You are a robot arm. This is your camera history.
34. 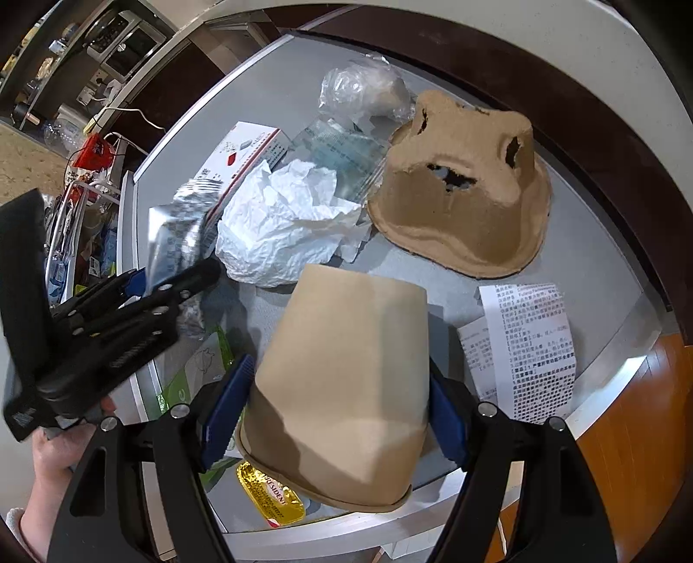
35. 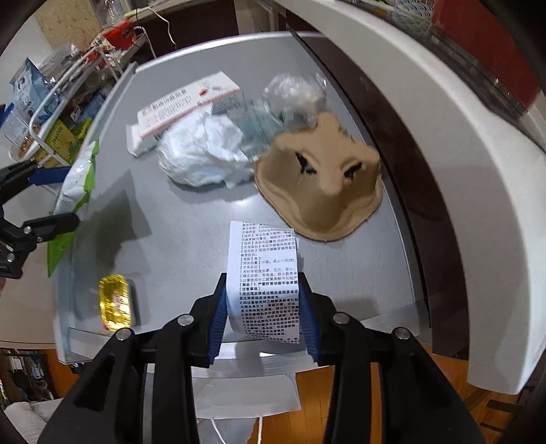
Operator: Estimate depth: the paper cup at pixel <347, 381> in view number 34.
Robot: Approx. 9.0 centimeters.
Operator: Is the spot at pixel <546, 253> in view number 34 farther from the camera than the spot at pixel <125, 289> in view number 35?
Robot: No.
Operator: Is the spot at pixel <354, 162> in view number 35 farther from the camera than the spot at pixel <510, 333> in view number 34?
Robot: Yes.
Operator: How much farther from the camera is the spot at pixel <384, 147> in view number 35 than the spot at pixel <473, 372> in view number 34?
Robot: 3.9 centimeters.
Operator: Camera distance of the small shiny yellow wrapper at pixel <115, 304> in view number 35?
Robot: Approx. 13.7 centimeters.
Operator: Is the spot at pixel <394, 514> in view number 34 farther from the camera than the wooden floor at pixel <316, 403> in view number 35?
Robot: No.
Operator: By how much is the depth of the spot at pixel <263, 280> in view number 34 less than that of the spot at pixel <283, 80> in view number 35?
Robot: 2.2 centimeters.
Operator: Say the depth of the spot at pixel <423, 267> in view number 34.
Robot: Approx. 13.2 centimeters.
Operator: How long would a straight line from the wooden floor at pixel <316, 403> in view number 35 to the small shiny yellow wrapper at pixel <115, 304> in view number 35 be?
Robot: Approx. 93.0 centimeters.
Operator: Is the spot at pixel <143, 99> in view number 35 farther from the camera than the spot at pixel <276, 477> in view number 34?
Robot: Yes.
